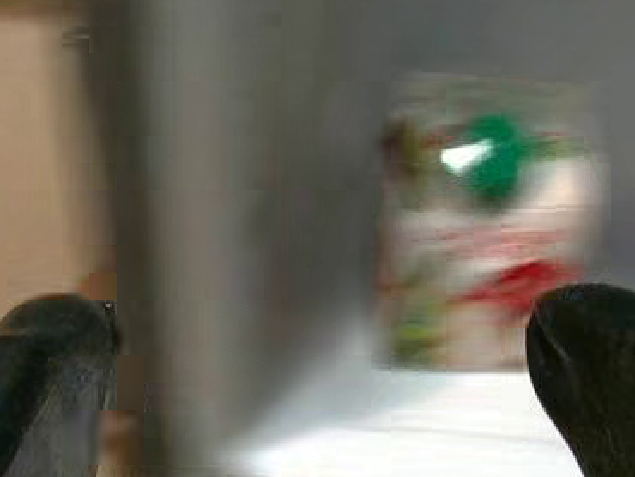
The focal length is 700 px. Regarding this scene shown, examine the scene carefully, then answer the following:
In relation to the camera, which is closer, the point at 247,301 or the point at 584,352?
the point at 584,352

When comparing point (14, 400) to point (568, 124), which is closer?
point (14, 400)

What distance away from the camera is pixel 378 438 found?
223 millimetres

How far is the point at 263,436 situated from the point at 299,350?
42mm

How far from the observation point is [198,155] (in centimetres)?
20.4

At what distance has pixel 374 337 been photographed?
0.855 feet

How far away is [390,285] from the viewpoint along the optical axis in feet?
0.815

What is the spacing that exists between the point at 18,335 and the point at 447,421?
0.580ft

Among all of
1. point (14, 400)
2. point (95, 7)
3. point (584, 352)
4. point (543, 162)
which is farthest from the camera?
point (543, 162)

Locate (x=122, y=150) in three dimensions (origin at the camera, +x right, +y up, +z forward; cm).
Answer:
(-5.0, 2.2, 17.4)

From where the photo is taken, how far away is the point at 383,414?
0.230m

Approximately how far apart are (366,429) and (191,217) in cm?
9.0

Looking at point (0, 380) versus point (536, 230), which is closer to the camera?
point (0, 380)

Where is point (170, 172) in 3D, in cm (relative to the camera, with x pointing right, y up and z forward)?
(-4.1, 1.8, 18.9)

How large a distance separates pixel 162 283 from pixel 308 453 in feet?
0.241

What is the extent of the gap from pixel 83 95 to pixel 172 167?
1.25 inches

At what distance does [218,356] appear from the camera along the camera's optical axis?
9.10 inches

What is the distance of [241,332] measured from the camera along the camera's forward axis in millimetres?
246

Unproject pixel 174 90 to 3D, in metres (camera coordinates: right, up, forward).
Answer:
(-0.039, 0.040, 0.187)

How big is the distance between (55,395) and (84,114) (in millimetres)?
113

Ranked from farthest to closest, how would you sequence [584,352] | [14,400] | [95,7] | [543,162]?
[543,162] > [95,7] > [584,352] > [14,400]

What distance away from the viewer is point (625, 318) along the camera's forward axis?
8.2cm

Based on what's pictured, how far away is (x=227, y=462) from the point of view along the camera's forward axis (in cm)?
21.3
